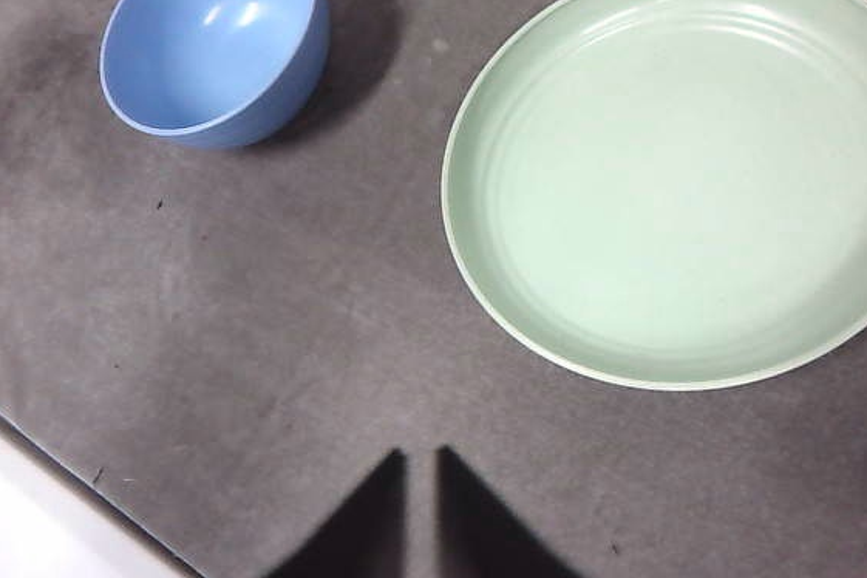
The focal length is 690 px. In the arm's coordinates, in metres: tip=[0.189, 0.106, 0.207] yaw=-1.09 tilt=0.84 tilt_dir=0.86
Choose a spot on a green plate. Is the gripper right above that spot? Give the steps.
Green plate: pixel (673, 197)
Spot straight below the gripper: (590, 541)
Error right in the image ≈ 0.050 m
Error up in the image ≈ 0.145 m
Image right, in the arm's axes = (cos(yaw), sin(yaw)) = (cos(-1.09), sin(-1.09)) = (0.462, -0.887)
Image up, in the arm's axes = (-sin(yaw), cos(yaw)) = (0.887, 0.462)
Move = error right · image right + error up · image up = 0.050 · (0.462, -0.887) + 0.145 · (0.887, 0.462) = (0.152, 0.023) m
Goal = tip + move = (0.189, 0.106) + (0.152, 0.023) = (0.341, 0.129) m
Length of the move = √(0.152² + 0.023²) = 0.154 m
Lined up (within 0.02 m)? 0.154 ≥ 0.02, so no
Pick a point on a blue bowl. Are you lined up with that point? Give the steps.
Blue bowl: pixel (215, 36)
Spot straight below the gripper: (590, 541)
Error right in the image ≈ -0.197 m
Error up in the image ≈ 0.293 m
Image right, in the arm's axes = (cos(yaw), sin(yaw)) = (cos(-1.09), sin(-1.09)) = (0.462, -0.887)
Image up, in the arm's axes = (-sin(yaw), cos(yaw)) = (0.887, 0.462)
Move = error right · image right + error up · image up = -0.197 · (0.462, -0.887) + 0.293 · (0.887, 0.462) = (0.169, 0.310) m
Goal = tip + move = (0.189, 0.106) + (0.169, 0.310) = (0.358, 0.416) m
Length of the move = √(0.169² + 0.310²) = 0.353 m
Lined up (within 0.02 m)? 0.353 ≥ 0.02, so no
